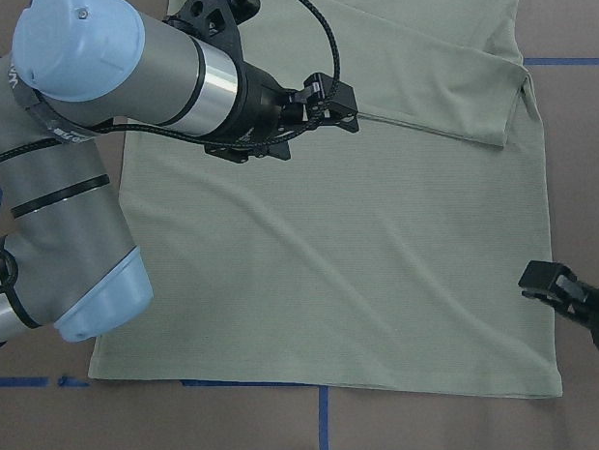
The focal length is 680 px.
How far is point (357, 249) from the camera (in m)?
0.810
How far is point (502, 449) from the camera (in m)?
0.734
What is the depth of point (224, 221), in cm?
82.0
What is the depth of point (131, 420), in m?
0.738
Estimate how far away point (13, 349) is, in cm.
76.4
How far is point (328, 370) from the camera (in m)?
0.758
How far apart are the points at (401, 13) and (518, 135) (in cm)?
23.0
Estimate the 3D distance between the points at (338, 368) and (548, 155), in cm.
36.8
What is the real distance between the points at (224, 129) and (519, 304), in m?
0.431
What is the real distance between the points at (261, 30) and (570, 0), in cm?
42.9
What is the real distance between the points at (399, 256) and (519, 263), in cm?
14.2
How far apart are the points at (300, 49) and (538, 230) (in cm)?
38.0
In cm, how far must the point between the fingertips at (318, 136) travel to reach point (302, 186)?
14.9
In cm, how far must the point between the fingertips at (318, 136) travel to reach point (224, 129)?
16.5
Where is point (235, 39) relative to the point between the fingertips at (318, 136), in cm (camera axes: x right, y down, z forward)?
-6.5, -8.1, -13.6
